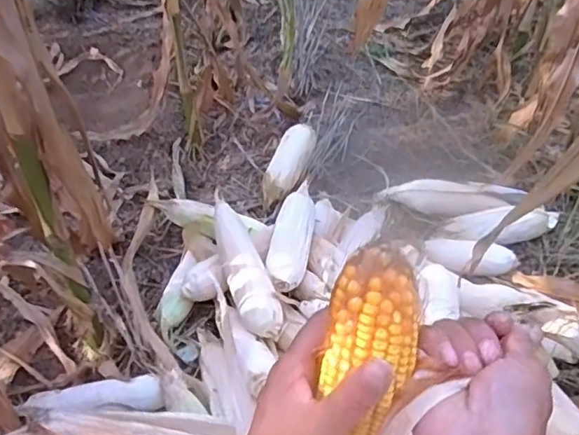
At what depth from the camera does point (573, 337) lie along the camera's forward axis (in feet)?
2.742

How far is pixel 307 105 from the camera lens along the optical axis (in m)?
1.387

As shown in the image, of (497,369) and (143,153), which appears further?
(143,153)

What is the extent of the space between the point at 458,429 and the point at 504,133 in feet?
3.353

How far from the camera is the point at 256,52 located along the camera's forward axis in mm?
1620

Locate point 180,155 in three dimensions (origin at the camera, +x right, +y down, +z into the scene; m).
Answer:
(-0.246, -0.141, 1.261)

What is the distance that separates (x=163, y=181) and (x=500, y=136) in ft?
2.427

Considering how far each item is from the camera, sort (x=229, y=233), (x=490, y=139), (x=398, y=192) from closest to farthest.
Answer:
(x=229, y=233) → (x=398, y=192) → (x=490, y=139)

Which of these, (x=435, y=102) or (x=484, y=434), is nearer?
(x=484, y=434)

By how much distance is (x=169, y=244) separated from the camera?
109.5cm

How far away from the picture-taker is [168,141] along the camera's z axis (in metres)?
1.293

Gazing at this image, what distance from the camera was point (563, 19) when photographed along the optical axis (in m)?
1.004

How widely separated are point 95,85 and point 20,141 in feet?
3.130

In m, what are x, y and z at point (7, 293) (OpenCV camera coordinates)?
(-0.483, 0.129, 0.962)

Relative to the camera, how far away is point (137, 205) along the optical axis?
116.1 cm

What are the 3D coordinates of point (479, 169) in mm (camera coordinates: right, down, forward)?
(409, -102, 1197)

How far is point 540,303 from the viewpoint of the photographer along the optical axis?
0.831 meters

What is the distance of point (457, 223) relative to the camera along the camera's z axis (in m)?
1.018

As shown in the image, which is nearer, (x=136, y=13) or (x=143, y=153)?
(x=143, y=153)

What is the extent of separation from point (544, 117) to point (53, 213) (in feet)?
2.859

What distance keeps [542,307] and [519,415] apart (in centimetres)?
60.3

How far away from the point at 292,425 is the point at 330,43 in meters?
1.441

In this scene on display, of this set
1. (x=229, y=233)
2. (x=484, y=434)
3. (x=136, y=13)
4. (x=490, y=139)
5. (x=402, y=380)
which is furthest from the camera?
(x=136, y=13)
